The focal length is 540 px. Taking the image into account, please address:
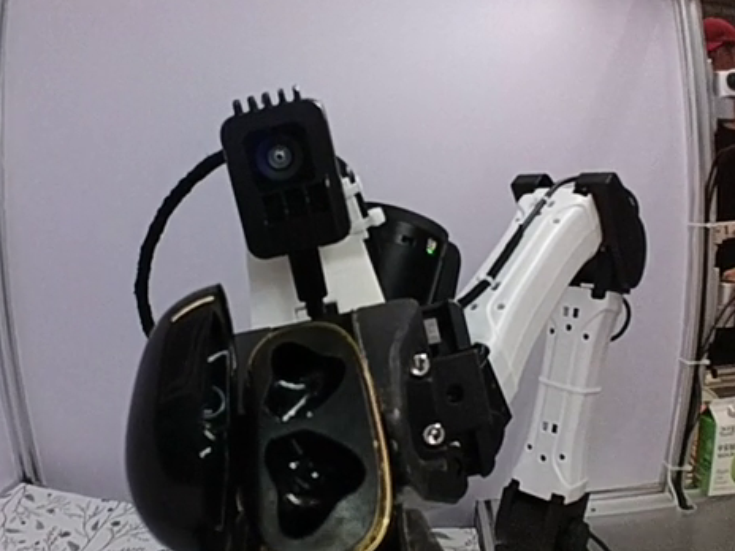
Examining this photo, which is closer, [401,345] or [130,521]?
[401,345]

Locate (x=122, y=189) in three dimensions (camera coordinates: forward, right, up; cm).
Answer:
(69.7, -34.2, 12.0)

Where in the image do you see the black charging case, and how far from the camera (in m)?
[309,448], 0.085 m

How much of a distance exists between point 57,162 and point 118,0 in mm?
259

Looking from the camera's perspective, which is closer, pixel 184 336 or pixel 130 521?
pixel 184 336

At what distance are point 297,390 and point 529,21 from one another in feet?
2.191

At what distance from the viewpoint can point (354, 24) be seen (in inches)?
25.23

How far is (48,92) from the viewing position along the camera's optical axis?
0.689 meters

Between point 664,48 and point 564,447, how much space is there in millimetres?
529

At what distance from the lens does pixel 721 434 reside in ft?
2.037

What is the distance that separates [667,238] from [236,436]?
0.697 meters

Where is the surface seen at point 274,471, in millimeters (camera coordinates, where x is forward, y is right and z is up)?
(83, -15, -32)

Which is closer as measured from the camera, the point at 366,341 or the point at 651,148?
the point at 366,341

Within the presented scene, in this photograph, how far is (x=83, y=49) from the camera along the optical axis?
2.215ft

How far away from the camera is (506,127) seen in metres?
0.642

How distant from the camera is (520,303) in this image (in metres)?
0.345

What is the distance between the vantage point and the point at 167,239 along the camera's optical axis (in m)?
0.699

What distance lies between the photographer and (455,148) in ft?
2.135
